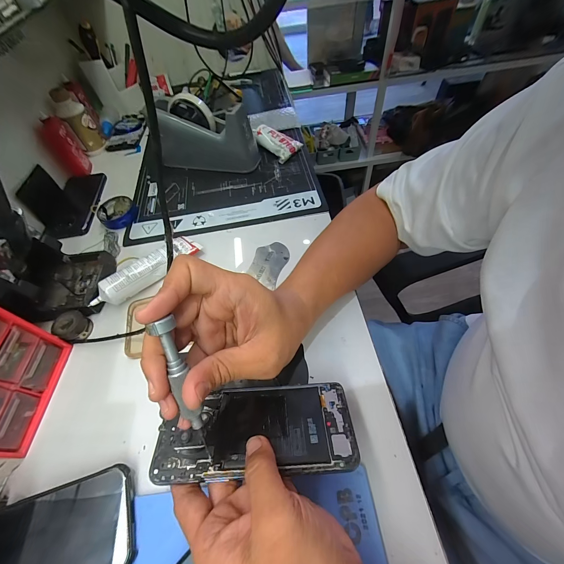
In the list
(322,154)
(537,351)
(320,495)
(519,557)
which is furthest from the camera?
(322,154)

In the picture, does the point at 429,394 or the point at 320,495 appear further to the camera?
the point at 429,394

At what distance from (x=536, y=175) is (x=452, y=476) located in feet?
1.242

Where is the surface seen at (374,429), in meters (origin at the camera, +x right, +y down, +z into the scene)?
(0.094, 0.150, 0.282)

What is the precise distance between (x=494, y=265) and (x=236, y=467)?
272 millimetres

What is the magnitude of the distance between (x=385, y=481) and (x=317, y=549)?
137mm

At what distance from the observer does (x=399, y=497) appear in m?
0.251

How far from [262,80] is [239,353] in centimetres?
79.8

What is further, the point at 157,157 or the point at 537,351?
the point at 157,157

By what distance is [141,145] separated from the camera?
0.617m

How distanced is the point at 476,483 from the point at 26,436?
0.522 metres

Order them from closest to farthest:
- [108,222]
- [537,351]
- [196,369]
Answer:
[196,369], [537,351], [108,222]

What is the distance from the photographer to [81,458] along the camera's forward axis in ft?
0.920

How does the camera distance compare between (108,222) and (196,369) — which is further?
(108,222)

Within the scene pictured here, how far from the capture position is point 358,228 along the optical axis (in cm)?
33.5

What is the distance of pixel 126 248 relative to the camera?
1.476 feet

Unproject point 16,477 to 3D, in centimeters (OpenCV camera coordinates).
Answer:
(-26.6, 19.6, 27.9)

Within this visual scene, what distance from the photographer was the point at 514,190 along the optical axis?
0.724 ft

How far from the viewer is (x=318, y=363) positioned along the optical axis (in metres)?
0.319

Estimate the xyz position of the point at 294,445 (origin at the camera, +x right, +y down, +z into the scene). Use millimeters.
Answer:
(10, 130, 222)

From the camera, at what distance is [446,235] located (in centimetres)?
30.0

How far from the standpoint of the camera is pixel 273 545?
148 millimetres

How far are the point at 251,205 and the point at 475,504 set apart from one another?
52.8cm
